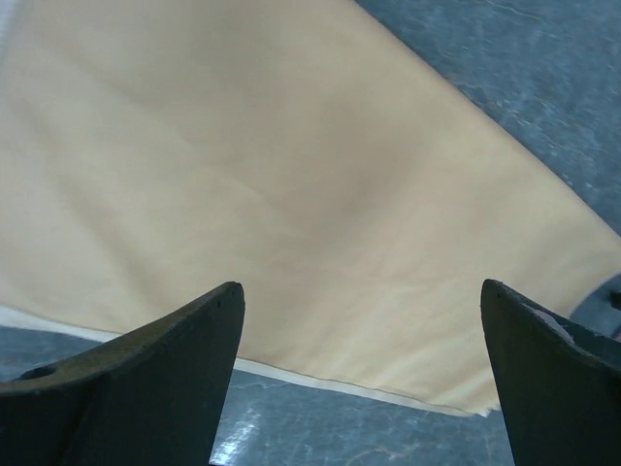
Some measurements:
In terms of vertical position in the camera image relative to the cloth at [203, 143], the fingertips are further down.
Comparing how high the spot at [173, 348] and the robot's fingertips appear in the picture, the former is lower.
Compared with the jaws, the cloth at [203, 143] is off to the left.
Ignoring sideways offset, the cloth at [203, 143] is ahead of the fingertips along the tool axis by 104 mm.
